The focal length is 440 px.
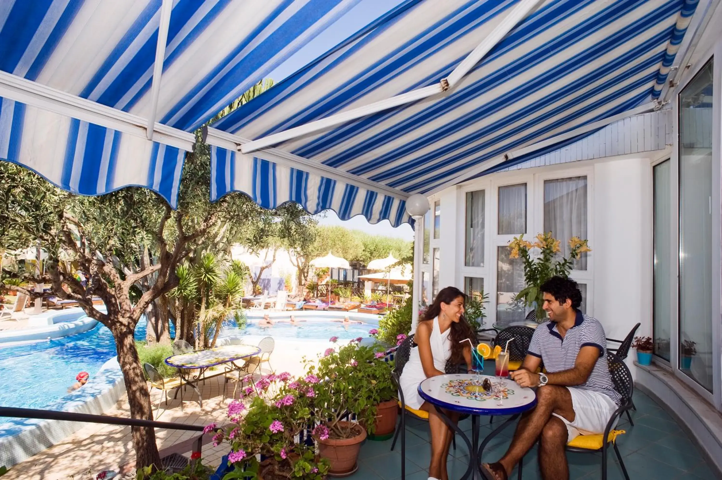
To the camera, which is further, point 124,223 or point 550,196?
point 550,196

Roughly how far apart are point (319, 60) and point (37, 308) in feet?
66.9

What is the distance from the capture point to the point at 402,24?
2598mm

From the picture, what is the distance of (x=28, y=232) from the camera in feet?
16.4

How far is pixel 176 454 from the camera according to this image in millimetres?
4293

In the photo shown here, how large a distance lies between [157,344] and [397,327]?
742cm

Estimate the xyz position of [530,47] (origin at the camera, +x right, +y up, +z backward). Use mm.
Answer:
(1271, 1440, -3285)

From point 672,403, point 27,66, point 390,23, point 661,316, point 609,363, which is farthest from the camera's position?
point 661,316

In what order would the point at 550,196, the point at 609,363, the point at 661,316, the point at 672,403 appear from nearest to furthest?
the point at 609,363
the point at 672,403
the point at 661,316
the point at 550,196

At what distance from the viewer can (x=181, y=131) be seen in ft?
9.27

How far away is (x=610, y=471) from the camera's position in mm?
3227

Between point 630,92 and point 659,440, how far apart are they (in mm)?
3654

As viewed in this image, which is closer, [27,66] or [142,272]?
[27,66]

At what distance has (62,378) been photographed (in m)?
12.3

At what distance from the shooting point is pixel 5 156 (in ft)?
6.82

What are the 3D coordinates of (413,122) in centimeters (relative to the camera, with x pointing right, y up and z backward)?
(46, 104, -386)

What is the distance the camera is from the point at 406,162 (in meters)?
4.62

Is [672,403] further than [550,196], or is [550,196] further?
[550,196]

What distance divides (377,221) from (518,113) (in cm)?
179

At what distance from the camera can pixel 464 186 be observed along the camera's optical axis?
7.42 meters

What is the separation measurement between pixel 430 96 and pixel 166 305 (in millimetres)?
10918

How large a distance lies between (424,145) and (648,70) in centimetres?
246

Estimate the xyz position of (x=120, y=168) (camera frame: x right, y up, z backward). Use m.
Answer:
(-1.39, 0.41, -2.53)
